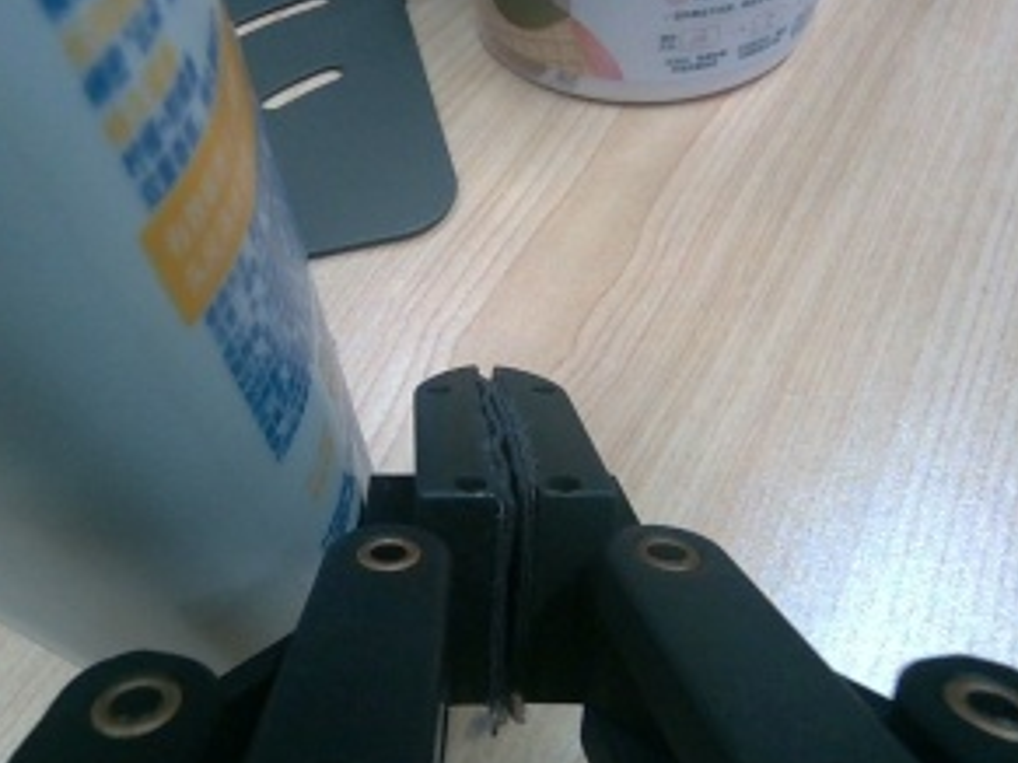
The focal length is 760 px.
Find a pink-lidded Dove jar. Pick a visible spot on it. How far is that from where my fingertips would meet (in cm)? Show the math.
Where the fingertips would meet: pixel (477, 460), depth ~ 11.4 cm
Pink-lidded Dove jar: pixel (638, 47), depth ~ 18.3 cm
Forward = object depth - fingertip depth = 18.3 - 11.4 = 6.9 cm
Right of the fingertips ~ 4.5 cm
Down from the fingertips ~ -9.5 cm
Straight-line distance = sqrt(forward**2 + right**2 + down**2) = sqrt(6.9**2 + 4.5**2 + (-9.5)**2) = 12.6 cm
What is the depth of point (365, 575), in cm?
6.8
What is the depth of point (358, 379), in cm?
15.9
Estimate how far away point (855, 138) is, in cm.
18.3
